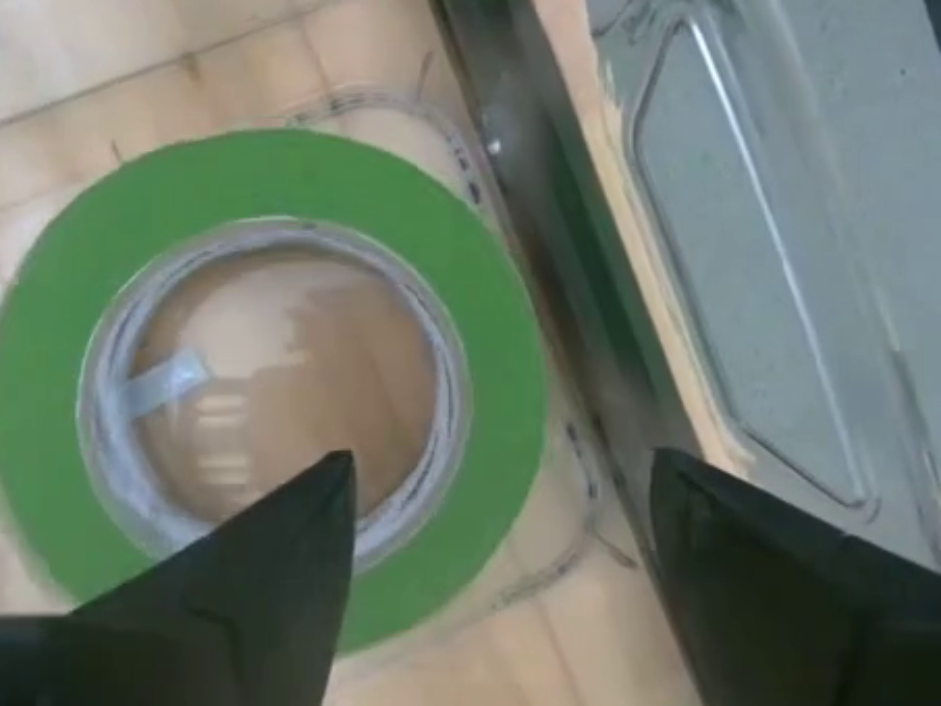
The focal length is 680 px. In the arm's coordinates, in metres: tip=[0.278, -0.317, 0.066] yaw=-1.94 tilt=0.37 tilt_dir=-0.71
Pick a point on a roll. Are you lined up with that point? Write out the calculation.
Roll: pixel (264, 381)
Going straight down, the gripper lands at: (449, 429)
Offset right in the image ≈ -0.048 m
Offset up in the image ≈ 0.014 m
Image right, in the arm's axes = (cos(yaw), sin(yaw)) = (cos(-1.94), sin(-1.94)) = (-0.361, -0.933)
Image up, in the arm's axes = (-sin(yaw), cos(yaw)) = (0.933, -0.361)
Move = offset right × image right + offset up × image up = -0.048 × (-0.361, -0.933) + 0.014 × (0.933, -0.361) = (0.030, 0.040) m
New position = tip + move = (0.278, -0.317) + (0.030, 0.040) = (0.308, -0.277) m
Length of the move = √(0.030² + 0.040²) = 0.050 m
Lined up (within 0.02 m)? 0.050 ≥ 0.02, so no
